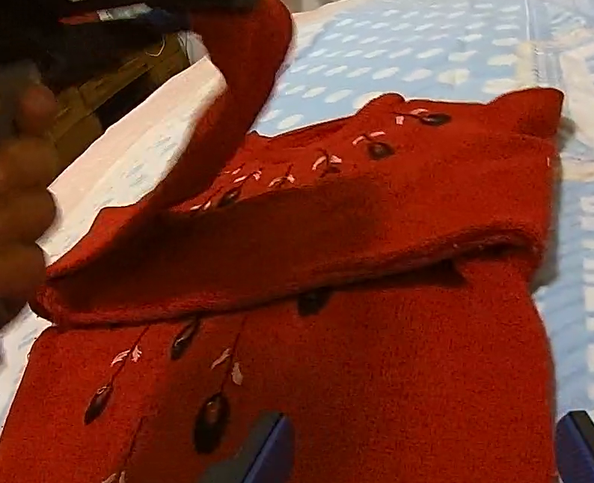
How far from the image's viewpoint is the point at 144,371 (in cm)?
25.2

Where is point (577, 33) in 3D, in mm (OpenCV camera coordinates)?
(302, -256, 424)

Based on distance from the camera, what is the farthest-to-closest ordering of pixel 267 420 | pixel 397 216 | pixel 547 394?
1. pixel 397 216
2. pixel 547 394
3. pixel 267 420

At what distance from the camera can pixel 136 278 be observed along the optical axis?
1.067 feet

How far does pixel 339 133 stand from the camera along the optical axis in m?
0.393

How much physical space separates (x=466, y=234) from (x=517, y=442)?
0.315 feet

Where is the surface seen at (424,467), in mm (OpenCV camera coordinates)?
(39, 73, 132)

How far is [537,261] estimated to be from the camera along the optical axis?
178 millimetres

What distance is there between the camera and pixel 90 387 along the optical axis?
0.880 ft

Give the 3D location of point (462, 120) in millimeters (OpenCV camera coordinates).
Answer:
(118, -92, 319)

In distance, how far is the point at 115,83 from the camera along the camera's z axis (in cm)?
220.9

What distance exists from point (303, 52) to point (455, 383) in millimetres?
718

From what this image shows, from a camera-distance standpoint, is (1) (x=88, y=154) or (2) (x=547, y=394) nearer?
(2) (x=547, y=394)

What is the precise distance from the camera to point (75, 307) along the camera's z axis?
335 millimetres

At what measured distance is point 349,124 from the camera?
0.395 metres

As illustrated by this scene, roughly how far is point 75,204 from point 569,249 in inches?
26.68

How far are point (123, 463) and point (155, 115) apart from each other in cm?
81.0

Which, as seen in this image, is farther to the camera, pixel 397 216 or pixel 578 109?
pixel 578 109

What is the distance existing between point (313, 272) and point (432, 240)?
6.3cm

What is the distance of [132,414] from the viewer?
230 millimetres

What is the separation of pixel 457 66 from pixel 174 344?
0.378 metres

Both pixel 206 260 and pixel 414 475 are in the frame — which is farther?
pixel 206 260

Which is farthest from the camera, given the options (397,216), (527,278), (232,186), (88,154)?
(88,154)
